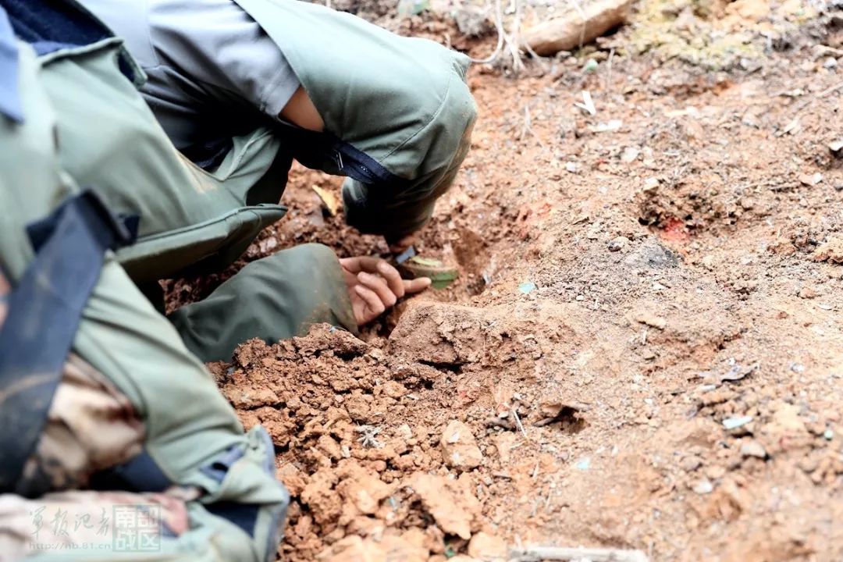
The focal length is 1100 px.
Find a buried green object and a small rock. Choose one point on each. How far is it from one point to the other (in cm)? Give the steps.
Buried green object: pixel (430, 271), depth ≈ 137.4 cm
Small rock: pixel (460, 446), depth ≈ 101.7 cm
Offset in the image plane ≈ 16.8 cm
Depth offset = 137.4 − 101.7 = 35.7 cm
Straight-line distance = √(offset in the image plane² + depth offset²) = √(16.8² + 35.7²) = 39.5 cm
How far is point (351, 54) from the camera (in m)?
1.090
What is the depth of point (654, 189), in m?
1.287
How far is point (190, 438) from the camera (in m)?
0.868
